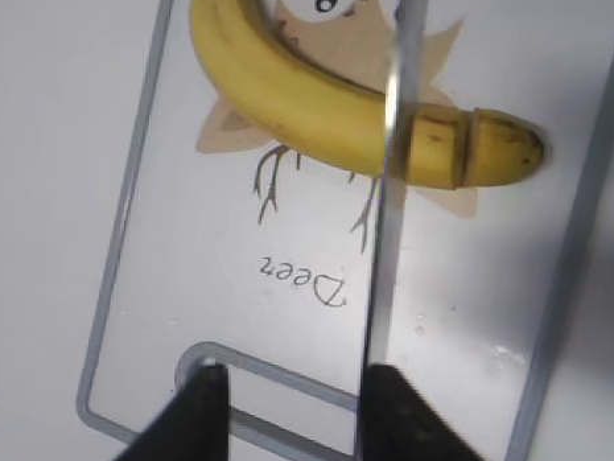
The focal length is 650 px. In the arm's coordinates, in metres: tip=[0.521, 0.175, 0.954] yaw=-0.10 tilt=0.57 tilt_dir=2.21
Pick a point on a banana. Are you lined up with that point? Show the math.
Banana: pixel (329, 118)
Where the gripper would land: (450, 335)
Gap right in the picture ≈ -0.041 m
Gap up in the picture ≈ 0.090 m
Picture right, in the arm's axes = (cos(yaw), sin(yaw)) = (cos(-0.10), sin(-0.10)) = (0.995, -0.100)
Picture up, in the arm's axes = (-sin(yaw), cos(yaw)) = (0.100, 0.995)
Move = gap right × picture right + gap up × picture up = -0.041 × (0.995, -0.100) + 0.090 × (0.100, 0.995) = (-0.032, 0.094) m
Goal = tip + move = (0.521, 0.175) + (-0.032, 0.094) = (0.489, 0.269) m
Distance to move = √((-0.032)² + 0.094²) = 0.099 m
Lined up (within 0.02 m)? 0.099 ≥ 0.02, so no
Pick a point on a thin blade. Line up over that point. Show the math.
Thin blade: pixel (403, 83)
Where the gripper would land: (450, 335)
Gap right in the picture ≈ -0.018 m
Gap up in the picture ≈ 0.111 m
Picture right, in the arm's axes = (cos(yaw), sin(yaw)) = (cos(-0.10), sin(-0.10)) = (0.995, -0.100)
Picture up, in the arm's axes = (-sin(yaw), cos(yaw)) = (0.100, 0.995)
Move = gap right × picture right + gap up × picture up = -0.018 × (0.995, -0.100) + 0.111 × (0.100, 0.995) = (-0.007, 0.112) m
Goal = tip + move = (0.521, 0.175) + (-0.007, 0.112) = (0.514, 0.287) m
Distance to move = √((-0.007)² + 0.112²) = 0.112 m
Already lined up (within 0.02 m)? 0.112 ≥ 0.02, so no
